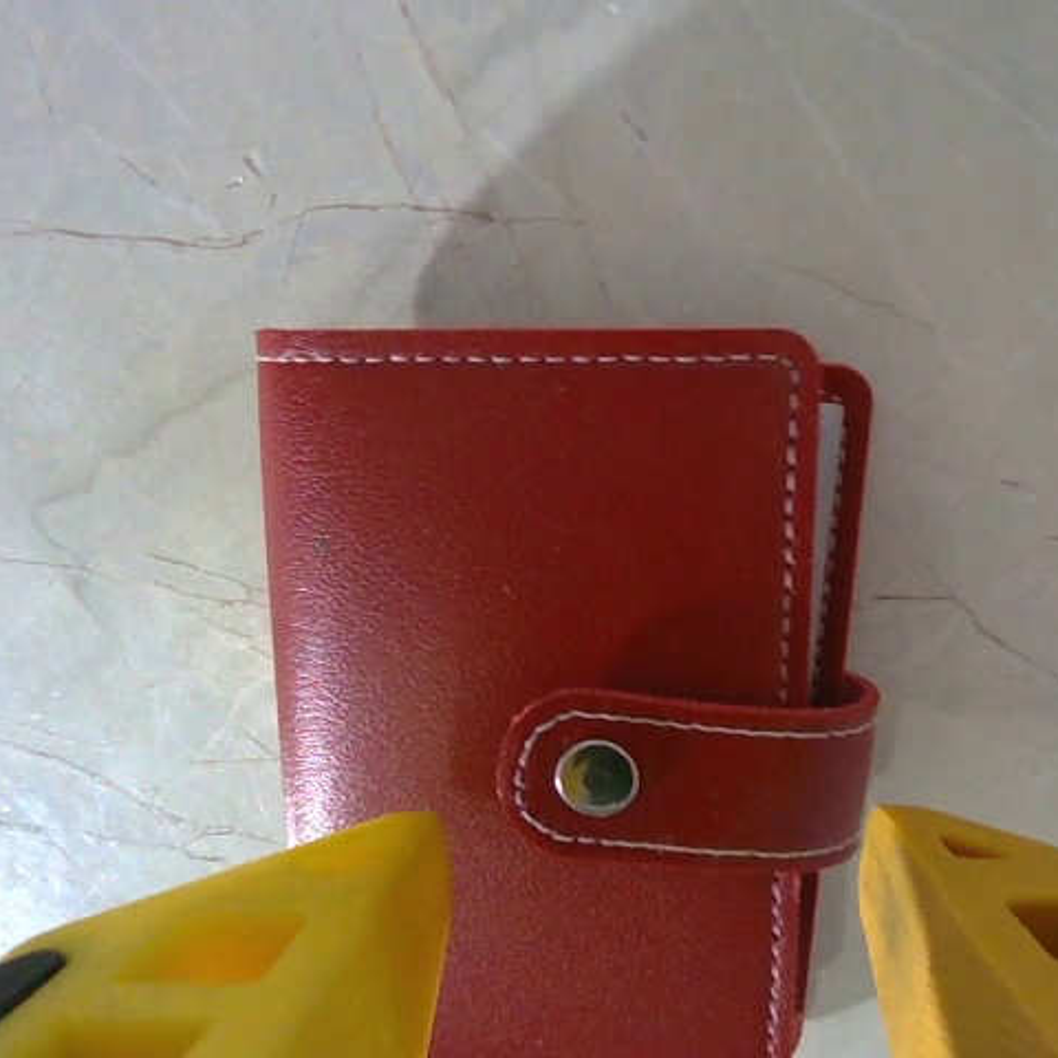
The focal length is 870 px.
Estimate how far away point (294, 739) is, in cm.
11.3
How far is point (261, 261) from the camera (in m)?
0.125
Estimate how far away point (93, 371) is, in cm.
13.2
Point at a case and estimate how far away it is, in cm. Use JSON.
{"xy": [649, 935], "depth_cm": 11.2}
